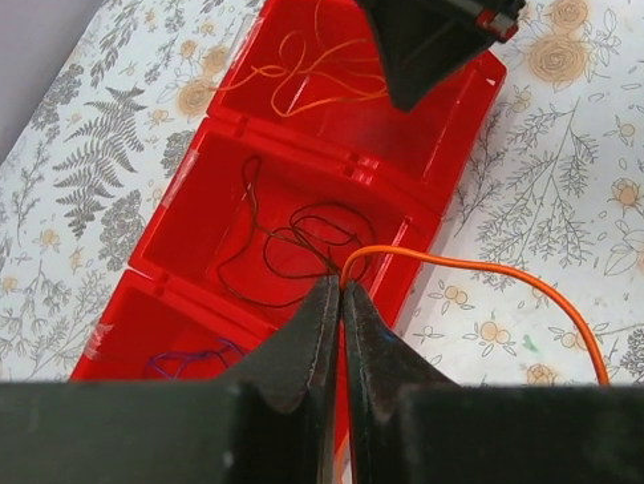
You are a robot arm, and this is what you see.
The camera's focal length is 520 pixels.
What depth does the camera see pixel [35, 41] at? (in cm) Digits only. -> 53.2
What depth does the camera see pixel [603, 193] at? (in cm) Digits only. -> 35.0
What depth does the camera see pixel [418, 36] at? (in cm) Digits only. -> 25.8
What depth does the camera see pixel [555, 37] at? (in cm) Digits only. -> 38.9
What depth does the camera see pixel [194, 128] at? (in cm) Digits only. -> 48.0
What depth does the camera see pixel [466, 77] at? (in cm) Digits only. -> 37.3
